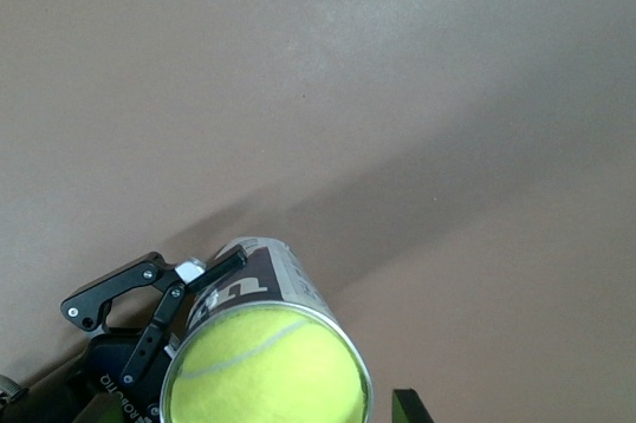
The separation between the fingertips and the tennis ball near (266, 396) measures 1.3 centimetres.
